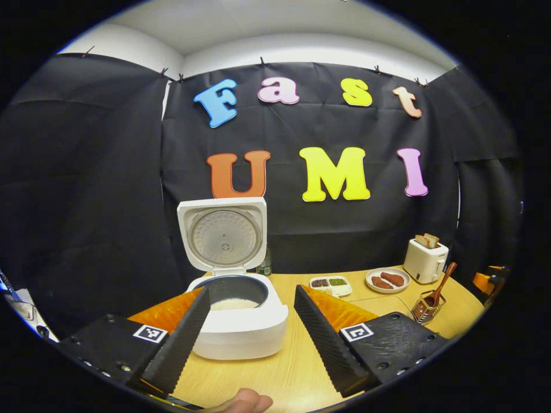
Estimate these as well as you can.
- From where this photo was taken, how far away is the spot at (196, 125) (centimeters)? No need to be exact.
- around 81 centimeters
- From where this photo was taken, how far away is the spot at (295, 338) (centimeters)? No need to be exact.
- around 34 centimeters
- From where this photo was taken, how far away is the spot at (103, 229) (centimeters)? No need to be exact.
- around 49 centimeters
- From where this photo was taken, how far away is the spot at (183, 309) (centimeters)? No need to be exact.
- around 9 centimeters
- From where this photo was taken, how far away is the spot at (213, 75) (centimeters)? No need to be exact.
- around 78 centimeters
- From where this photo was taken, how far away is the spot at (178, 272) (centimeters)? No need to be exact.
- around 84 centimeters
